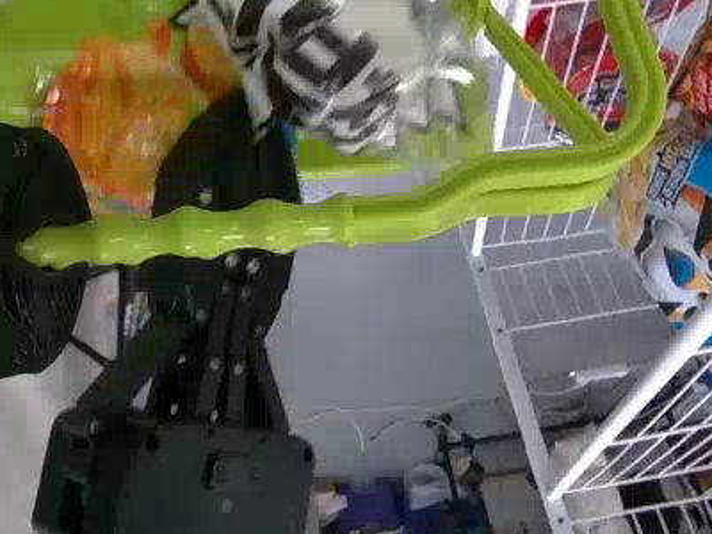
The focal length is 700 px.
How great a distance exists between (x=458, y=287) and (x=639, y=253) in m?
1.62

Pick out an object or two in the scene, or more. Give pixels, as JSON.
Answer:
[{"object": "green basket handle", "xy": [381, 219]}]

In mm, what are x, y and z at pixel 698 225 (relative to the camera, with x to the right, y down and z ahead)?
(284, -35, 590)

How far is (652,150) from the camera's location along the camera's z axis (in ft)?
2.02

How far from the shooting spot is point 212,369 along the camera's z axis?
0.809ft

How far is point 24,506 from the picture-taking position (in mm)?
1118

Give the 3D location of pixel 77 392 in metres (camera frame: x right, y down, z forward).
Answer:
(-0.518, 0.233, 1.280)

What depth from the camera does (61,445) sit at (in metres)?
0.23

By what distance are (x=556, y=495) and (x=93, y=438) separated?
0.51 m

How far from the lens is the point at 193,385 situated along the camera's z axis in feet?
0.80

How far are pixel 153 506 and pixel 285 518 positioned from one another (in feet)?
0.18

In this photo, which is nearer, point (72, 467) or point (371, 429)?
point (72, 467)

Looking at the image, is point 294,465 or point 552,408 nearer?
point 294,465

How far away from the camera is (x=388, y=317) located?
2.39 meters

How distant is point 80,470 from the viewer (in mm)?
222

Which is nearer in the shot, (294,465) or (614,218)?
(294,465)

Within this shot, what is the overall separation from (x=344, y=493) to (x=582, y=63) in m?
3.63

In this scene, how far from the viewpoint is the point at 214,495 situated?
0.23 m
